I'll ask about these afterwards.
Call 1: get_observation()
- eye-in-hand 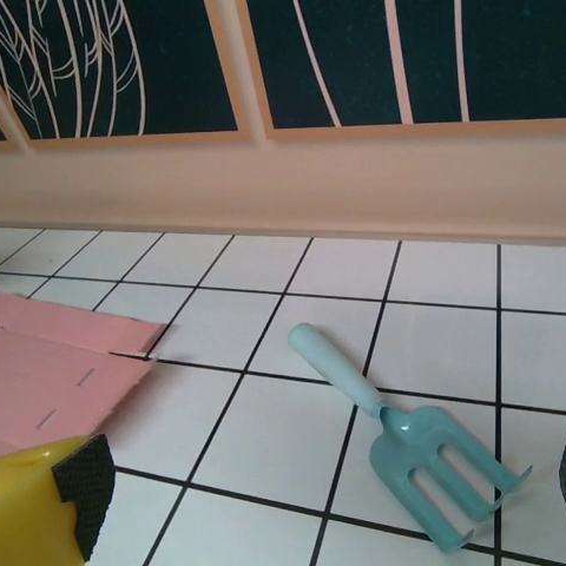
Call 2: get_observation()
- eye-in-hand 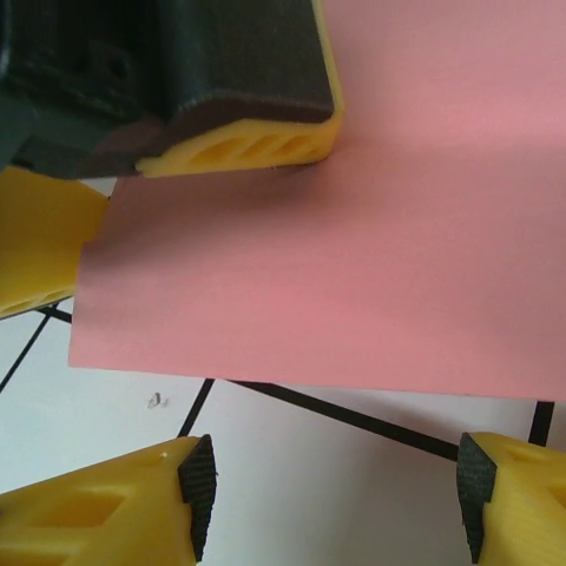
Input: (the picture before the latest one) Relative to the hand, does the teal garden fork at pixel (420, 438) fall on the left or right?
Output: right
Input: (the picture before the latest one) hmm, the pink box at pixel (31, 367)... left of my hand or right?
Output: left
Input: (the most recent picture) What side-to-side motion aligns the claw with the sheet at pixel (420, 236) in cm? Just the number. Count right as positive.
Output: 1.9
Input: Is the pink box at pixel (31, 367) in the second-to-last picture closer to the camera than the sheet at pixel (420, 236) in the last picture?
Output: no
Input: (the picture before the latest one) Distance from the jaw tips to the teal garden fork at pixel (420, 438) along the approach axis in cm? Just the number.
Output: 16.4
